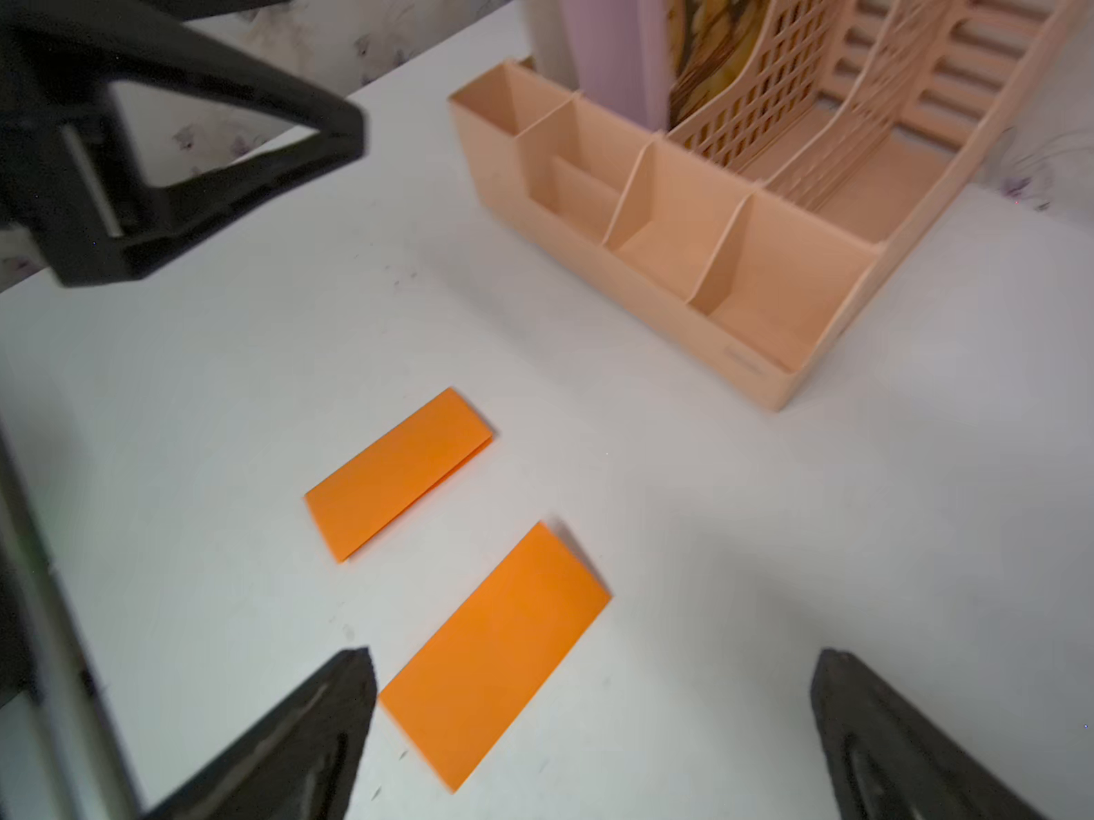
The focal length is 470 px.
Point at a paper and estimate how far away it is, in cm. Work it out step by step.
Location: (485, 662)
Edge pixels: (452, 615), (535, 692)
Apparent size = √((535 - 452)² + (692 - 615)²) = 113 px
Actual size ≈ 6.1 cm
Depth = focal length · actual size / apparent size = 470 · 6.1 / 113 = 25.4 cm
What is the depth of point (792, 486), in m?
0.295
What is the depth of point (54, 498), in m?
0.329
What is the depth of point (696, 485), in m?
0.300
